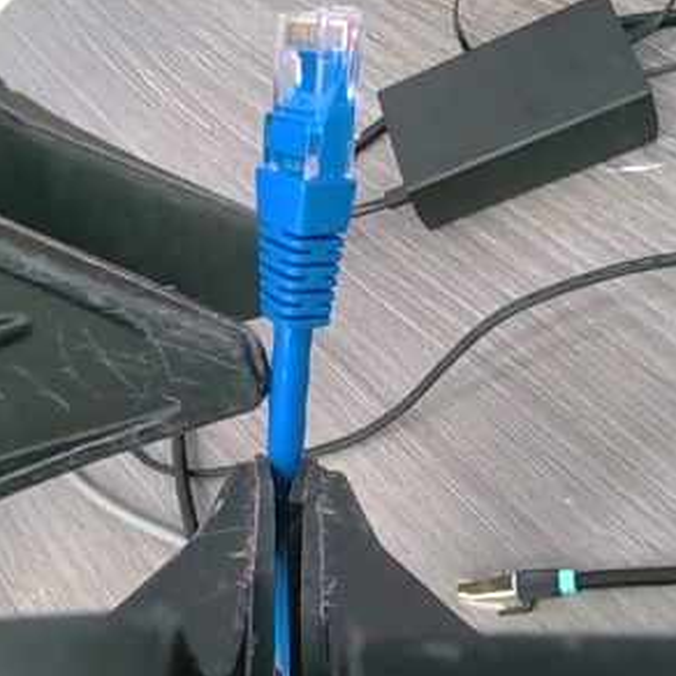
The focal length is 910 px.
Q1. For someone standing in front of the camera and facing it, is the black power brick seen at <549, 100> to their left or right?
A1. Left.

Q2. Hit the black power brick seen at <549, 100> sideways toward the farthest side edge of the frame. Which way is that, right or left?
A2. Left.

